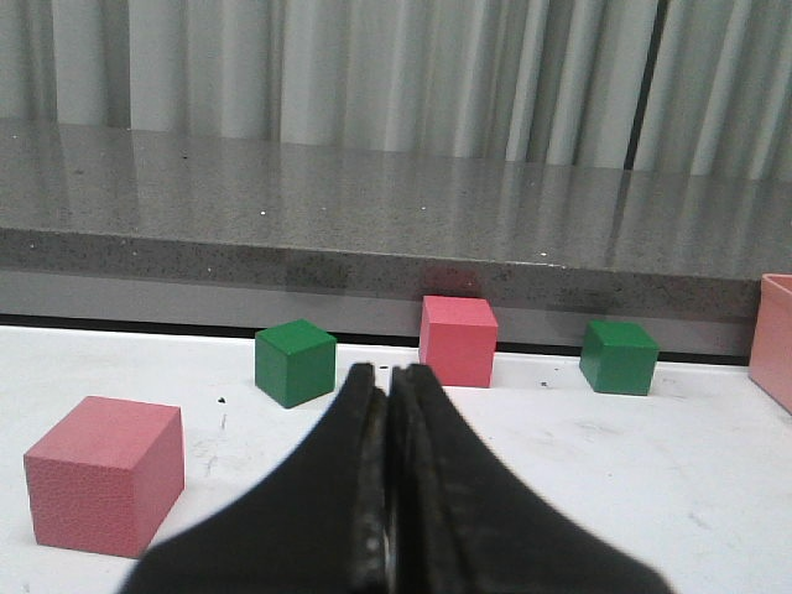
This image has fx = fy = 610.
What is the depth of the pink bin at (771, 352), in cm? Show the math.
Real span: about 11.1 cm
Edge pixels: (770, 274), (770, 394)
Apparent span = 394 - 274 = 120 px
Depth = focal length * real span / apparent span = 610 * 11.1 / 120 = 56.4 cm
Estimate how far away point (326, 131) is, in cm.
115.7
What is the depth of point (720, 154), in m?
1.202
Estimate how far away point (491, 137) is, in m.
1.185
